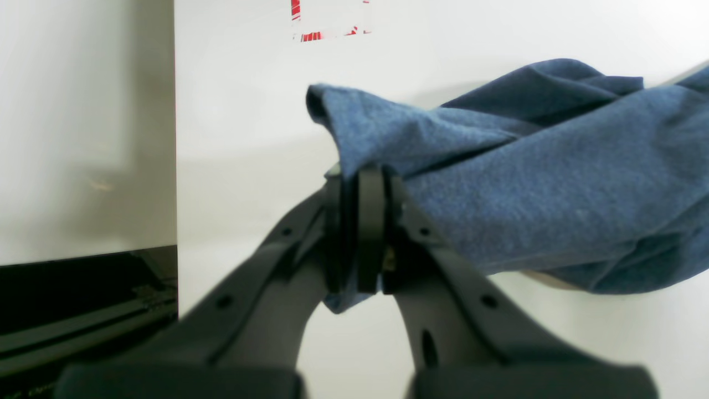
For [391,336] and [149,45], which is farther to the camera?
[149,45]

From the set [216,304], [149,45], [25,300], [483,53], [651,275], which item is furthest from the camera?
[25,300]

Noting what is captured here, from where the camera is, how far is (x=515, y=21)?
0.258m

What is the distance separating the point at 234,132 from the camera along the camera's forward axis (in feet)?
1.044

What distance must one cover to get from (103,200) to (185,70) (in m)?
0.250

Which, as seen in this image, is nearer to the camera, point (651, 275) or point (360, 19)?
point (651, 275)

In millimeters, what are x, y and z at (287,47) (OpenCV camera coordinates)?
(-75, -159, 308)

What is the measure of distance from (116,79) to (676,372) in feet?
2.265

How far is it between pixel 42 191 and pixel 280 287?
49.7 centimetres

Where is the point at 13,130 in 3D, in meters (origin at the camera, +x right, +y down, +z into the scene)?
(-0.414, -0.086, 0.349)

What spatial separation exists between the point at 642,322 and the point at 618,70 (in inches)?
7.80

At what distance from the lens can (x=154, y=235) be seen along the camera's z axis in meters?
0.502

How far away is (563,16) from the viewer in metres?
0.249

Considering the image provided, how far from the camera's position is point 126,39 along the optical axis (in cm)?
42.8

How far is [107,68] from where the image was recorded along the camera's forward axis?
1.361ft

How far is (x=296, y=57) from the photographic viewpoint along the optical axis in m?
0.306

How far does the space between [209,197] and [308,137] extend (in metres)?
0.128

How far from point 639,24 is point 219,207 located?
0.408 meters

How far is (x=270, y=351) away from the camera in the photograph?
6.9 cm

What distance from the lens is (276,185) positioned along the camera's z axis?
30.4cm

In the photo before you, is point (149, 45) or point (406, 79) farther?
point (149, 45)

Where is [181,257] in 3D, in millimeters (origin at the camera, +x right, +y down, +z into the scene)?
(-195, 60, 327)

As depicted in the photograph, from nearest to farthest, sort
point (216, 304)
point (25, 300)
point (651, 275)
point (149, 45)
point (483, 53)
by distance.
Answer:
point (216, 304) → point (651, 275) → point (483, 53) → point (149, 45) → point (25, 300)
